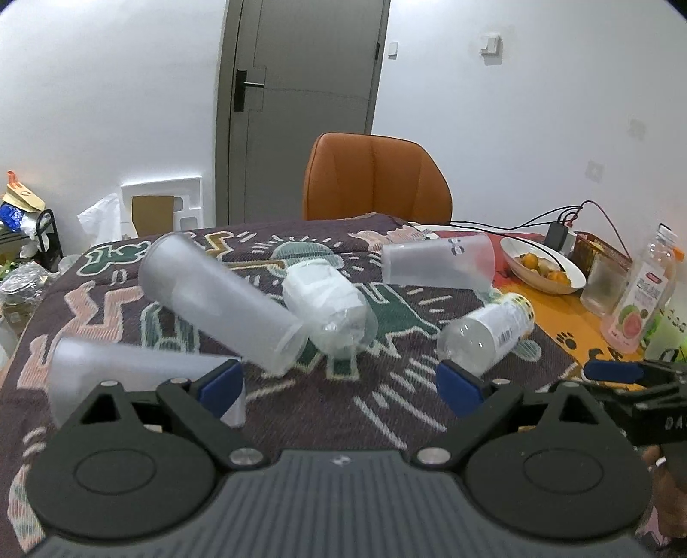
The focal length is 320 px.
(1) Depth reading at the spot at (116, 217) in centimetres? Use a full sentence.
Solution: From where the picture was taken, the spot at (116, 217) is about 123.3 centimetres away.
(2) Is the spot at (342, 123) less than 80 centimetres out from the lens? True or false?
Solution: False.
(3) Please tell me the depth of the spot at (599, 287) as seen from the camera. Measure in centimetres. Use a full sentence.
Solution: Seen from the camera, the spot at (599, 287) lies at a depth of 46.1 centimetres.
(4) Give the 3D distance separating the spot at (164, 315) and the spot at (474, 193). Measure in centimetres. Use a full sentence.
Solution: The Euclidean distance from the spot at (164, 315) to the spot at (474, 193) measures 112.8 centimetres.
(5) Identify the one closer to the camera: the spot at (174, 312) or the spot at (556, 294). Use a full sentence.
Solution: Between the spot at (174, 312) and the spot at (556, 294), the one closer to the camera is the spot at (174, 312).
(6) The spot at (474, 193) and the spot at (164, 315): which of them is farther from the lens? Use a full sentence.
Solution: Out of the spot at (474, 193) and the spot at (164, 315), the one further from the camera is the spot at (474, 193).
(7) Measure the straight-line distance from the spot at (116, 217) to the spot at (174, 312). Measure in centimetres. Use a full sentence.
Solution: The real-world distance between the spot at (116, 217) and the spot at (174, 312) is approximately 132.2 centimetres.
